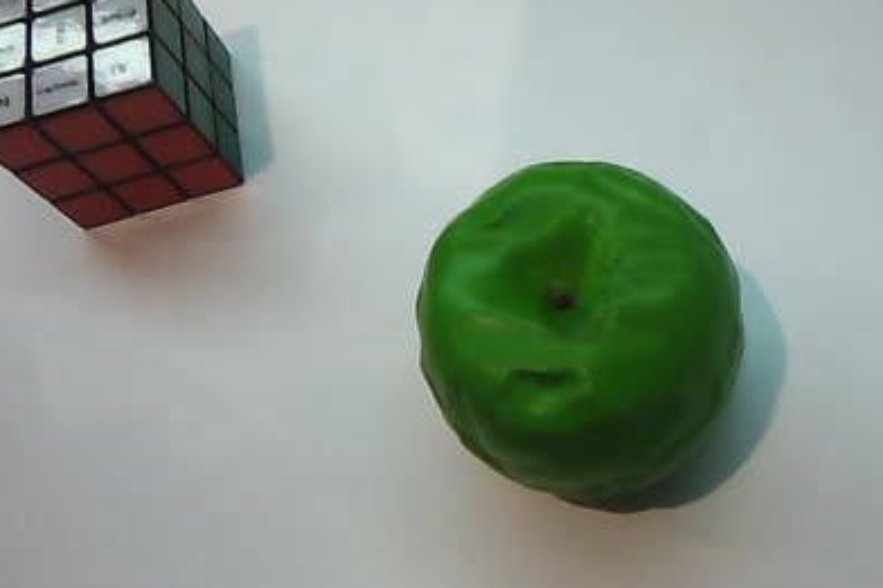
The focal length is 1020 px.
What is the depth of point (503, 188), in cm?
24.8
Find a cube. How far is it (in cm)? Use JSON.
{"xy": [100, 98], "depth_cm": 28.9}
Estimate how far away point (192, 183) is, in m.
0.333
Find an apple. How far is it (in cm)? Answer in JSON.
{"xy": [580, 323], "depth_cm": 22.4}
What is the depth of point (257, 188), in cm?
33.8
